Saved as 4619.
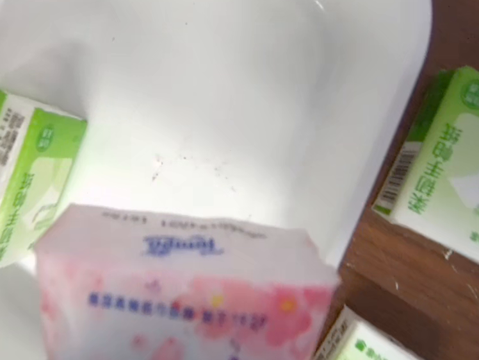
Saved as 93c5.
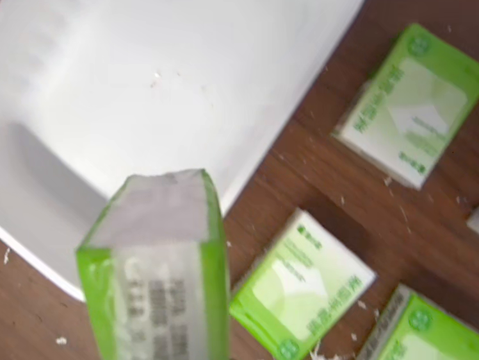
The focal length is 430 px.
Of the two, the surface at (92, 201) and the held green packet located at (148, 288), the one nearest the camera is the held green packet located at (148, 288).
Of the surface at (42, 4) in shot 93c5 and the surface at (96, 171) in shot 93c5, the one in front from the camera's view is the surface at (42, 4) in shot 93c5.
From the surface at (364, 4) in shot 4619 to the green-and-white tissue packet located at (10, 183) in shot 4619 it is 17.6 centimeters.
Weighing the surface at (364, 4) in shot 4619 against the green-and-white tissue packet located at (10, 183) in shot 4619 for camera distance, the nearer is the green-and-white tissue packet located at (10, 183) in shot 4619.
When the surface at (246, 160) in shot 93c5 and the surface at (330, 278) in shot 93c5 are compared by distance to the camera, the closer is the surface at (246, 160) in shot 93c5.
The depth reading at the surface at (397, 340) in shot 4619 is 24.9 centimeters.
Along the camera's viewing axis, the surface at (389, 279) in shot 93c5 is 30.0 centimeters out.
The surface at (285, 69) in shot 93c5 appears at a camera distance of 28.6 centimeters.
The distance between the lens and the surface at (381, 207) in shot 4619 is 23.7 centimeters.
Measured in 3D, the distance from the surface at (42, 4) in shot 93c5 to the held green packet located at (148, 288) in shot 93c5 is 22.7 centimeters.
